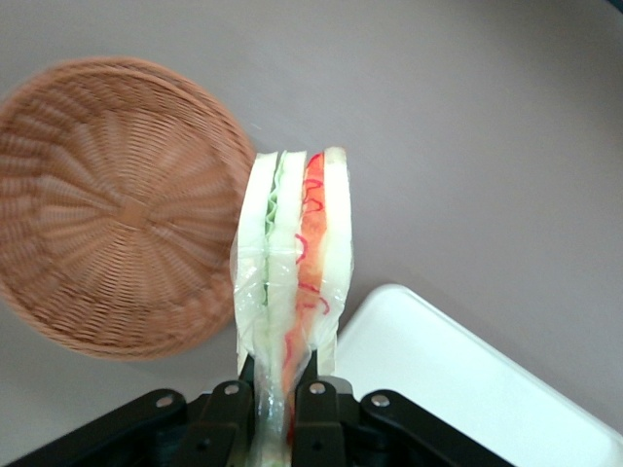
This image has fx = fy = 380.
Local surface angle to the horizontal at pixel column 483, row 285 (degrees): 0 deg
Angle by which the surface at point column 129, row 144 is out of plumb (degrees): 85 deg
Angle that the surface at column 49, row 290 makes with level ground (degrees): 55 deg
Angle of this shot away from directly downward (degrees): 6 deg
